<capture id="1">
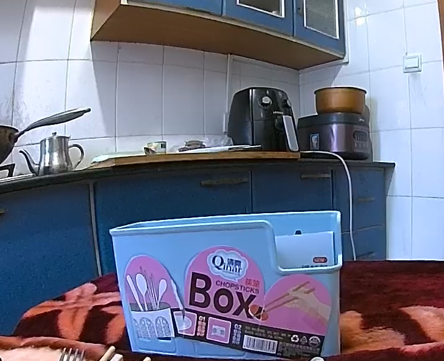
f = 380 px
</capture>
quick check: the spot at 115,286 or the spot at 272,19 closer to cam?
the spot at 115,286
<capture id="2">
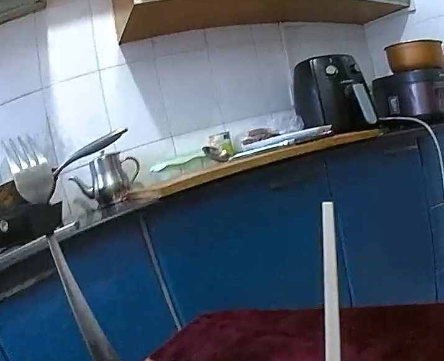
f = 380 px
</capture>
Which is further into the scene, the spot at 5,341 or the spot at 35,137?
the spot at 35,137
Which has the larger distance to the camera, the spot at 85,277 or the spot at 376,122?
the spot at 376,122
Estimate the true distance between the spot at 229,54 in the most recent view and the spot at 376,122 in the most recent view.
0.61 m
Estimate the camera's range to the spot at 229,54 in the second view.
1.40 m
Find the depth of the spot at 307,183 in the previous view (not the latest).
1.25 m
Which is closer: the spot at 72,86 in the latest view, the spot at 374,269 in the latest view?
the spot at 374,269 in the latest view
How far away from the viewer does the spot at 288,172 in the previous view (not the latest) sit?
1.20 m
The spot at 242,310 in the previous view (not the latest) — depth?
0.27 m
